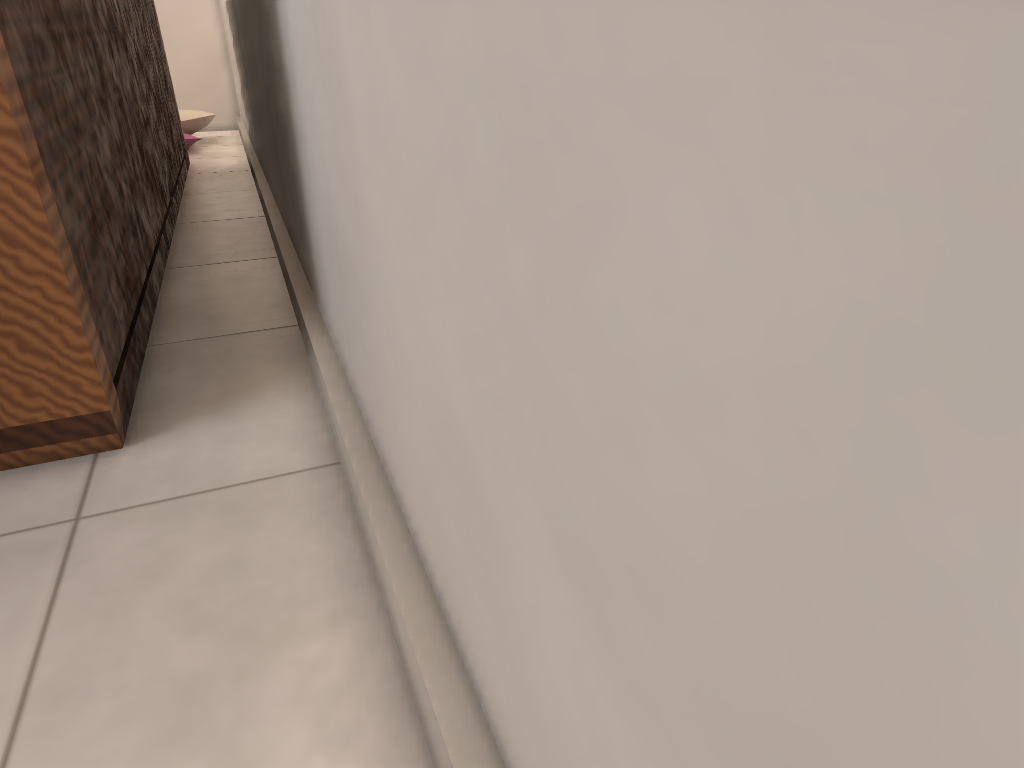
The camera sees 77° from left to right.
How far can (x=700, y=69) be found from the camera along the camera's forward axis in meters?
0.08

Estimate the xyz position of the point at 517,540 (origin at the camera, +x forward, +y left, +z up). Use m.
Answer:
(0.195, -0.002, -0.047)

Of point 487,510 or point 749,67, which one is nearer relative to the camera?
point 749,67

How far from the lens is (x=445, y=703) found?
290 millimetres

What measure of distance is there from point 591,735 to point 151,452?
0.54 metres

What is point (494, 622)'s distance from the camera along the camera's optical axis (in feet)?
0.78

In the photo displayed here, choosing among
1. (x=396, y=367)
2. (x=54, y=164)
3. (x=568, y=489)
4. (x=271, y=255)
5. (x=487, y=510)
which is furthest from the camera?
(x=271, y=255)

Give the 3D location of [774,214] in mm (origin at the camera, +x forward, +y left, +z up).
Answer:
(77, -31, 20)

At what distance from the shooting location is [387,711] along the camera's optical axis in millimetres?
353

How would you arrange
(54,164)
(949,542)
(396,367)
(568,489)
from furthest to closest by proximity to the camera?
1. (54,164)
2. (396,367)
3. (568,489)
4. (949,542)

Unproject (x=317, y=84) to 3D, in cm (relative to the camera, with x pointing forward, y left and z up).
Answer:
(42.2, 12.7, 19.5)

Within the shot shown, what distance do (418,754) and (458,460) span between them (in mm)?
183

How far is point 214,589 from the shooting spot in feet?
1.42

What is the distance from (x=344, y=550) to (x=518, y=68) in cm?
40.0

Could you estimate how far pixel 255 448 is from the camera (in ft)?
1.93

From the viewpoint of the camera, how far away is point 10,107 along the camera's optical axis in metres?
0.46

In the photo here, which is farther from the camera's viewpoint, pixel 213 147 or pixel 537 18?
pixel 213 147

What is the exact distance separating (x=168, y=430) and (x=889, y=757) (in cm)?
65.8

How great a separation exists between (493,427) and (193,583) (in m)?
0.34

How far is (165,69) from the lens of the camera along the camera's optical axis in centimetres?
188.3

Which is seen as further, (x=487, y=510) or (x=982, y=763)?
(x=487, y=510)

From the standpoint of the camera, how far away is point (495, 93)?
149 mm

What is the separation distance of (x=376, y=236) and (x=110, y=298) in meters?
0.47
